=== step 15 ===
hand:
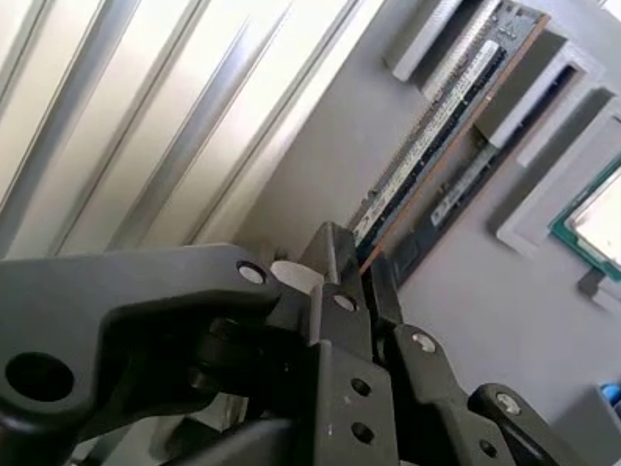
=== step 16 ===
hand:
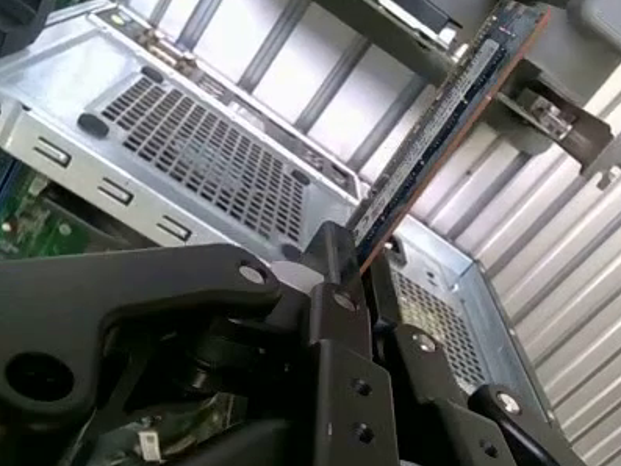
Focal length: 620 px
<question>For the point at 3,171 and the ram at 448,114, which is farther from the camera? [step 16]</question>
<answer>The point at 3,171</answer>
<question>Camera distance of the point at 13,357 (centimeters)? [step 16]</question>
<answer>~6.6 centimetres</answer>
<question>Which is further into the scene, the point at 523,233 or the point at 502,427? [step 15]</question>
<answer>The point at 523,233</answer>
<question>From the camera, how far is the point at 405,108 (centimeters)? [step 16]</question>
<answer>~36.0 centimetres</answer>
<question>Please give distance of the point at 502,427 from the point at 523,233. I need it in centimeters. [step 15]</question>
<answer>~11.5 centimetres</answer>
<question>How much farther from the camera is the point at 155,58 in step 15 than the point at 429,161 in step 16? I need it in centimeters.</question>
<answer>7.0 centimetres</answer>
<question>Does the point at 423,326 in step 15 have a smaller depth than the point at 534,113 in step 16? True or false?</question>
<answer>True</answer>
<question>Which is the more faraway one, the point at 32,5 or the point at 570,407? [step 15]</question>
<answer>The point at 570,407</answer>
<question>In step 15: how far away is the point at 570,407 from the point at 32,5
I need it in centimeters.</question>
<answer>~25.1 centimetres</answer>
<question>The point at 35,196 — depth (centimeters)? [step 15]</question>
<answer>~22.6 centimetres</answer>
